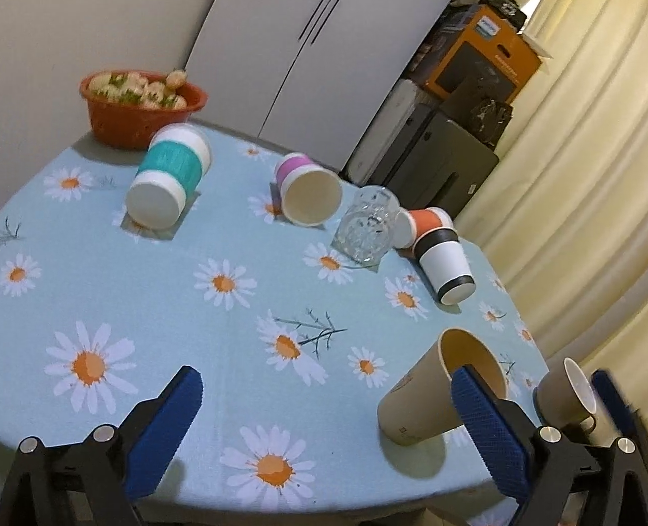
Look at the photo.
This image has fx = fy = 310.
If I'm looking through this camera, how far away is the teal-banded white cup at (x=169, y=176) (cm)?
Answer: The camera is 23.8 cm from the teal-banded white cup at (x=169, y=176).
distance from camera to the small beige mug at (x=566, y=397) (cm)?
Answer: Depth: 29.3 cm.
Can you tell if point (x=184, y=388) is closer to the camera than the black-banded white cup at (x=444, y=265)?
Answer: yes
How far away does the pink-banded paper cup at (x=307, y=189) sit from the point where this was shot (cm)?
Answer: About 35.4 cm.
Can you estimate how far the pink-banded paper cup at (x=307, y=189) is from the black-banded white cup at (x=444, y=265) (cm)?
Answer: approx 20.4 cm
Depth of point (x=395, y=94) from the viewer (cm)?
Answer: About 141.4 cm from the camera.
